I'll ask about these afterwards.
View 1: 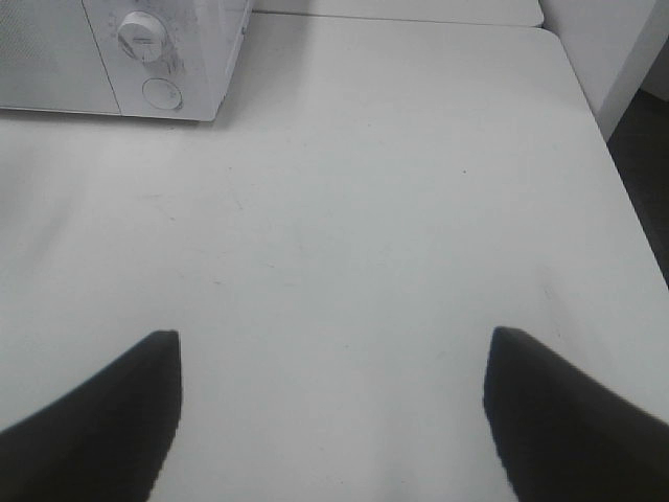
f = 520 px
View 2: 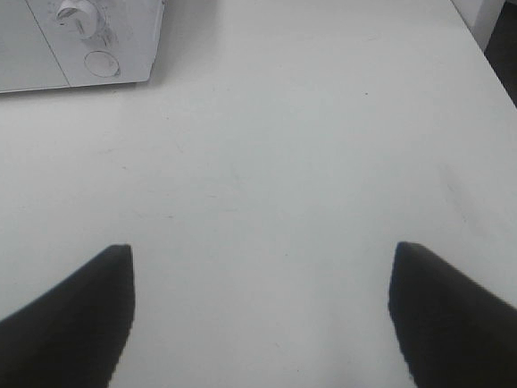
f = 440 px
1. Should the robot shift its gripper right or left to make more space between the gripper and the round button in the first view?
Right
